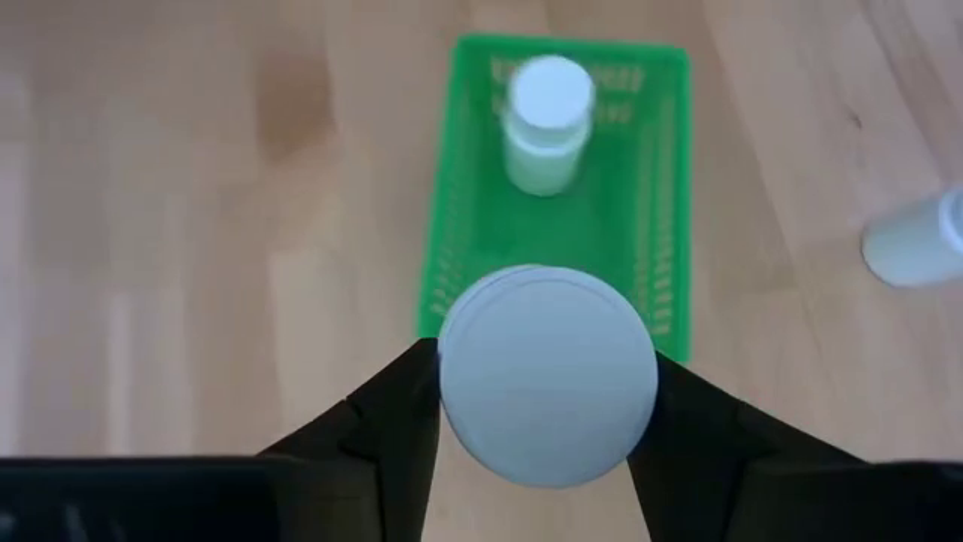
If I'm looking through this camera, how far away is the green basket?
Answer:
0.267 m
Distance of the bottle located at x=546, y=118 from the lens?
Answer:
0.202 m
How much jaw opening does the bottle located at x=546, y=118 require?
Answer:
0.039 m
